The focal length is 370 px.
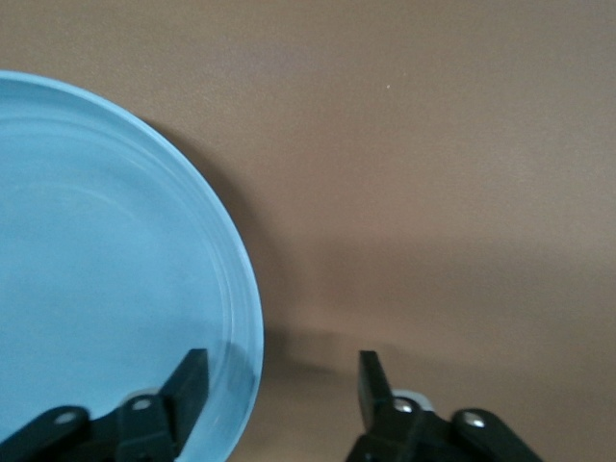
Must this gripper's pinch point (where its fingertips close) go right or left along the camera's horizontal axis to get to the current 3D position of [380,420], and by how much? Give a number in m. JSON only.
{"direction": "right", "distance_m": 0.031}

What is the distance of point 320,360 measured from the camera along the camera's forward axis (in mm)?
172

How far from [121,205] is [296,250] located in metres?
0.078

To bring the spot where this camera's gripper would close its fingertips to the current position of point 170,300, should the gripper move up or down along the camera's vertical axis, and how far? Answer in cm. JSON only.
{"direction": "up", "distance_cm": 3.0}

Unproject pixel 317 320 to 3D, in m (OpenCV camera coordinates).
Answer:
(0.003, 0.040, 0.169)

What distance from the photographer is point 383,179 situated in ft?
0.522

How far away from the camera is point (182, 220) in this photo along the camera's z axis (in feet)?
0.513

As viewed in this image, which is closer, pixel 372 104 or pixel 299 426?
pixel 372 104

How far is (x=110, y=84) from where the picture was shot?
6.19 inches

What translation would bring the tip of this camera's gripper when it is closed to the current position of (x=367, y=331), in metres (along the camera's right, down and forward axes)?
(0.037, -0.015, 0.006)

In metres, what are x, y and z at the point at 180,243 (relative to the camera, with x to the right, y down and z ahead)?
(-0.056, 0.004, 0.159)

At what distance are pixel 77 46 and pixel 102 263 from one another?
0.303 feet

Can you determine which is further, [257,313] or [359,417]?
[359,417]

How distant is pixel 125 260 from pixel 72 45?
3.67 inches

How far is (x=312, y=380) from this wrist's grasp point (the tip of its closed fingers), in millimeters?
18

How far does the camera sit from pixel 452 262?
6.44 inches

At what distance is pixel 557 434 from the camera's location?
17.4 cm

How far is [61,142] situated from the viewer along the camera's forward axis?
0.155m

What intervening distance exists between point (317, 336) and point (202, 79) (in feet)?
0.403

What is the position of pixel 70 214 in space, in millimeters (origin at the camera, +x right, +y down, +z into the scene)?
(-104, -8, 161)

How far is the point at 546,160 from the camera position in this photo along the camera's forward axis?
0.156 meters

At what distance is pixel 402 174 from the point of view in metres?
0.159

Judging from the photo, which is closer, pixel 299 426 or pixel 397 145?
pixel 397 145

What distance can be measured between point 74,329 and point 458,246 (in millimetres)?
177

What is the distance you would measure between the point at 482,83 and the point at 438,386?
0.135m
